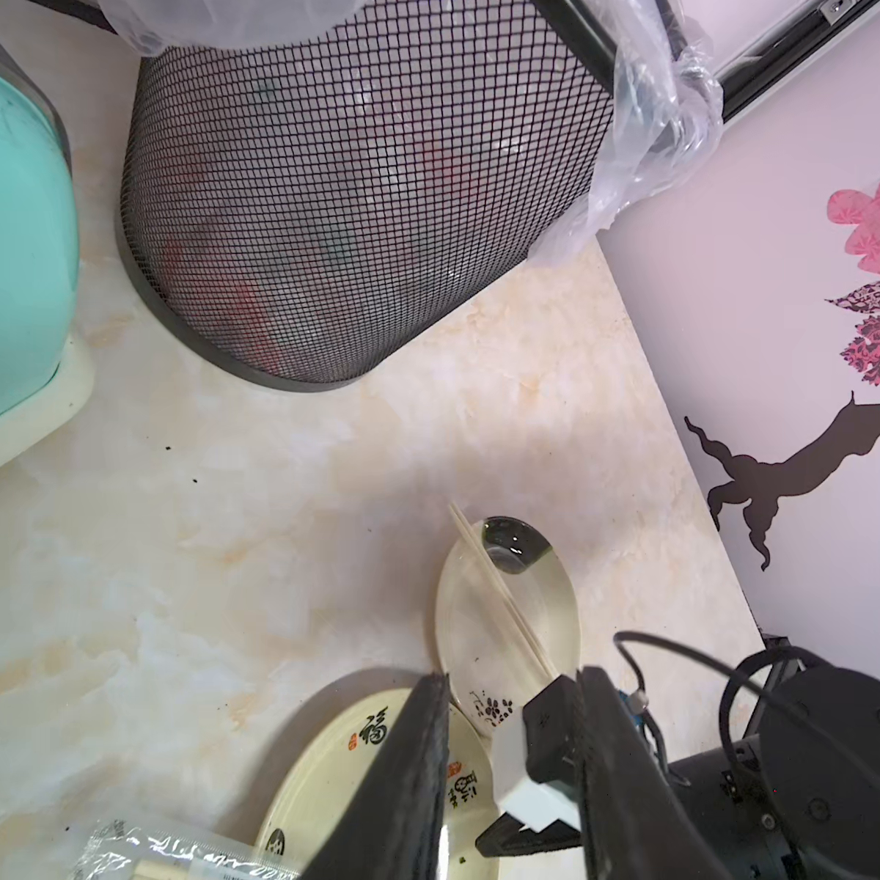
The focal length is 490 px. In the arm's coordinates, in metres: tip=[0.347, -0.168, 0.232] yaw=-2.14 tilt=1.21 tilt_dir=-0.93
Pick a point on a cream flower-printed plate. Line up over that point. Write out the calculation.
Cream flower-printed plate: pixel (314, 796)
Where the gripper would land: (188, 745)
Gap right in the image: about 0.064 m
Gap up in the image: about -0.020 m
Image right, in the arm's axes = (cos(yaw), sin(yaw)) = (cos(-2.14), sin(-2.14)) = (-0.539, -0.842)
Image up, in the arm's axes = (-sin(yaw), cos(yaw)) = (0.842, -0.539)
Move = gap right * image right + gap up * image up = 0.064 * (-0.539, -0.842) + (-0.020) * (0.842, -0.539) = (-0.051, -0.043) m
Goal = tip + move = (0.347, -0.168) + (-0.051, -0.043) = (0.296, -0.211) m
Distance to move = sqrt((-0.051)^2 + (-0.043)^2) = 0.067 m
Lined up to begin with (within 0.02 m)? 0.067 >= 0.02, so no
